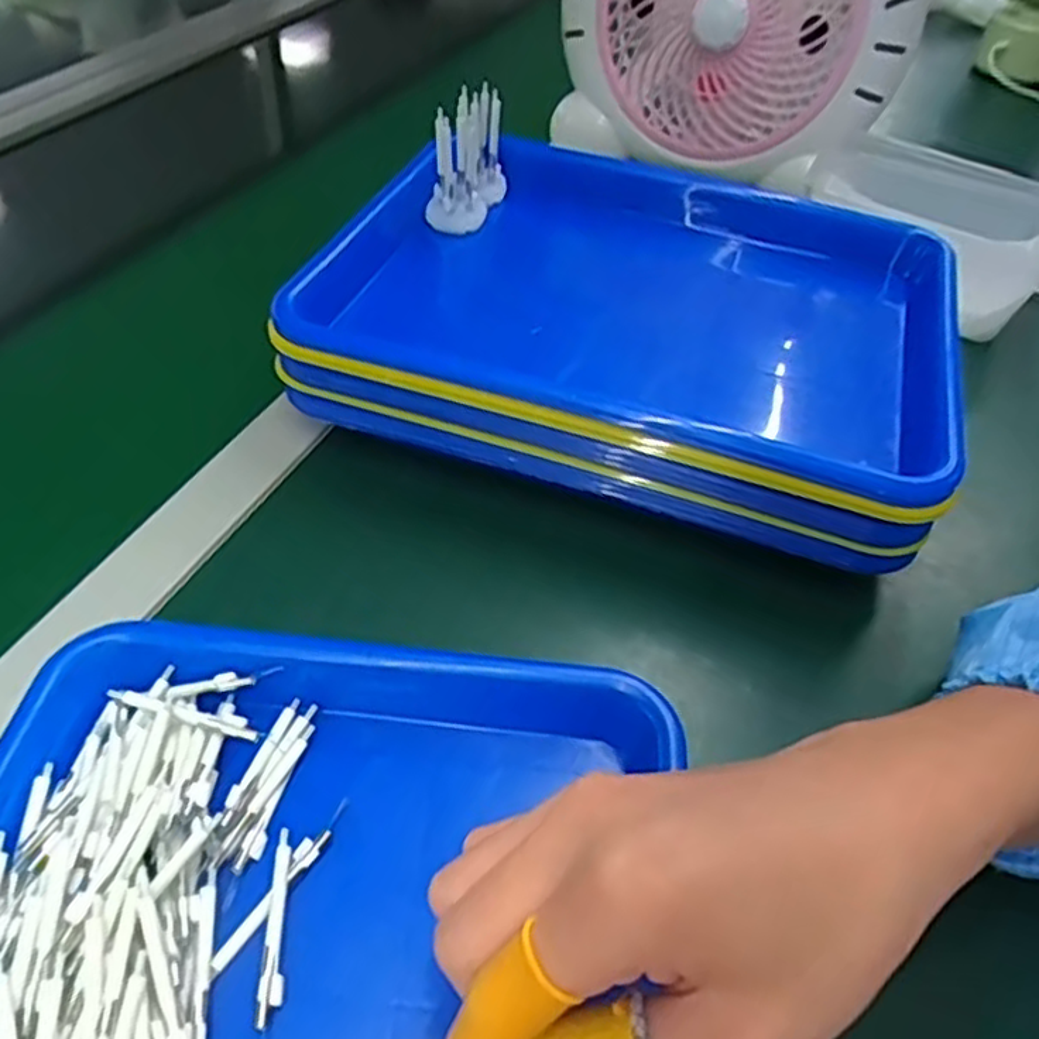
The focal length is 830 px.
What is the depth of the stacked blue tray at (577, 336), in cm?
47.3
